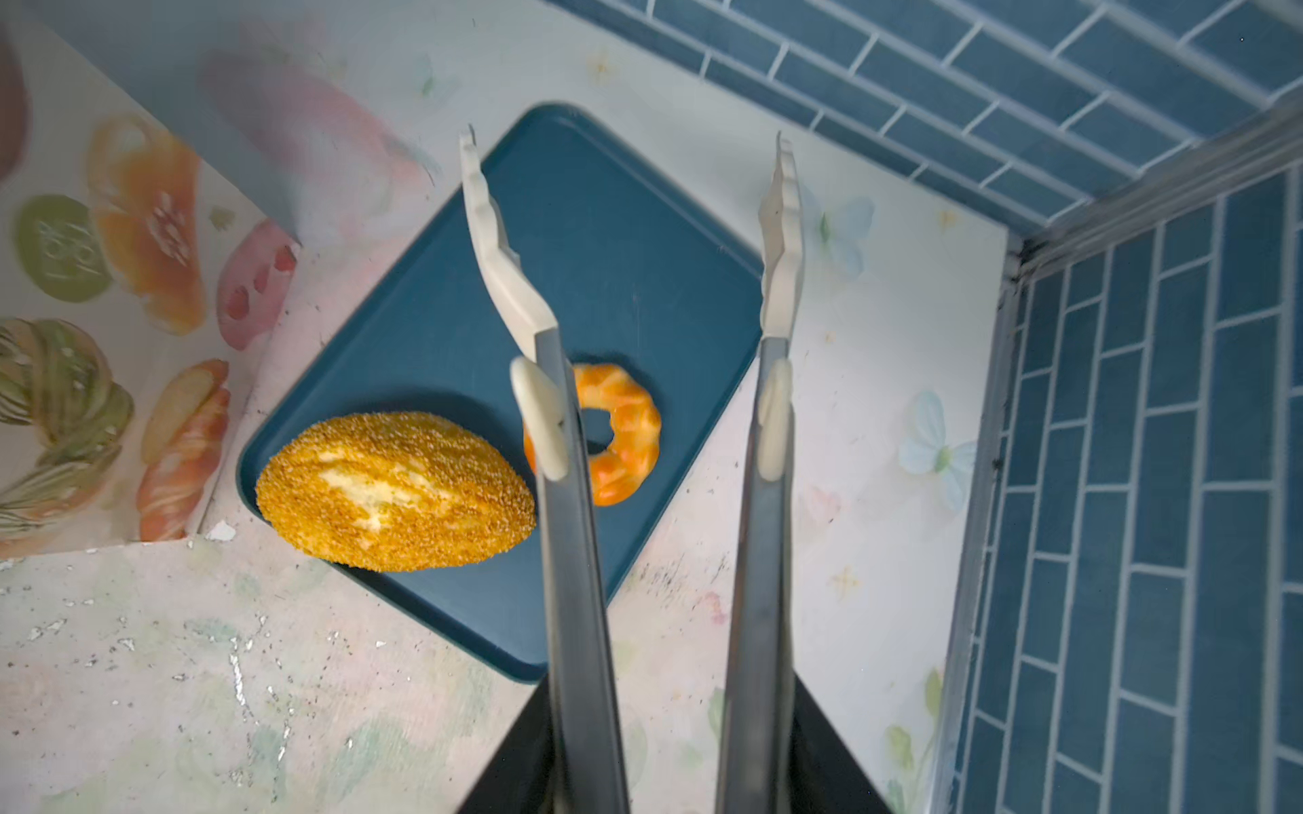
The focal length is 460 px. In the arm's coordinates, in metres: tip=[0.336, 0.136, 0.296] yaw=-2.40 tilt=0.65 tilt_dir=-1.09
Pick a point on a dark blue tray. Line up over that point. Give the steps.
Dark blue tray: pixel (645, 275)
Going straight down, the gripper lands at: (588, 552)
Error right in the image: about 0.043 m
Error up in the image: about 0.222 m
Image right, in the arm's axes = (cos(yaw), sin(yaw)) = (cos(-2.40), sin(-2.40)) = (-0.737, -0.675)
Image up, in the arm's axes = (-sin(yaw), cos(yaw)) = (0.675, -0.737)
Move = error right * image right + error up * image up = 0.043 * (-0.737, -0.675) + 0.222 * (0.675, -0.737) = (0.118, -0.193) m
Target = tip + move = (0.336, 0.136) + (0.118, -0.193) = (0.454, -0.057) m
Length of the move = sqrt(0.118^2 + (-0.193)^2) = 0.226 m
Lined up to begin with (within 0.02 m)? 0.226 >= 0.02, so no
